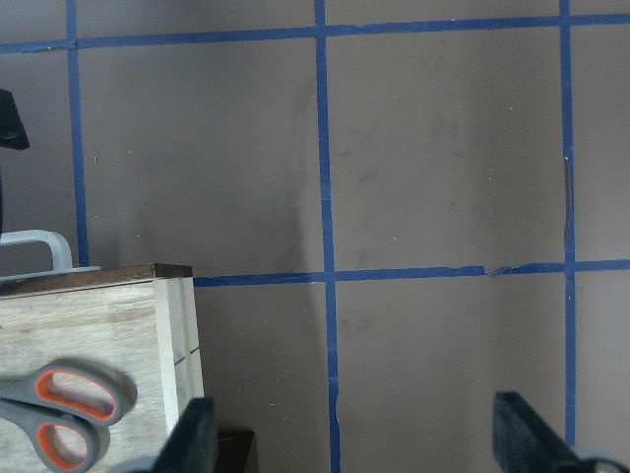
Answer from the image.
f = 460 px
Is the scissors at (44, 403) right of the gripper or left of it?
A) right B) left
B) left
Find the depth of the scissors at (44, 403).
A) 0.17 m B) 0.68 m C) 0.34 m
C) 0.34 m
